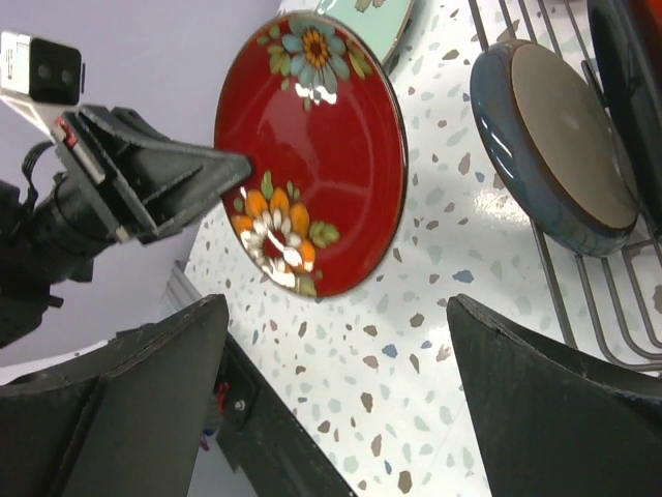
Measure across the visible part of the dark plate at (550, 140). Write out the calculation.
True size ≈ 12.7 cm
Edge pixels: (498, 44), (610, 251)
Size in the image = √((610 − 498)² + (251 − 44)²) = 235 px
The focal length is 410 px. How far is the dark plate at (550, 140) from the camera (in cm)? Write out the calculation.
Depth = focal length × true size / size in the image = 410 × 12.7 / 235 = 22.2 cm
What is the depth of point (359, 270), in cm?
21.7
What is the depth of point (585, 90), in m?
0.251
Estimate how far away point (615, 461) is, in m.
0.061
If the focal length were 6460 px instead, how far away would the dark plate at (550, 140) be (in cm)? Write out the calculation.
Depth = focal length × true size / size in the image = 6460 × 12.7 / 235 = 349.1 cm
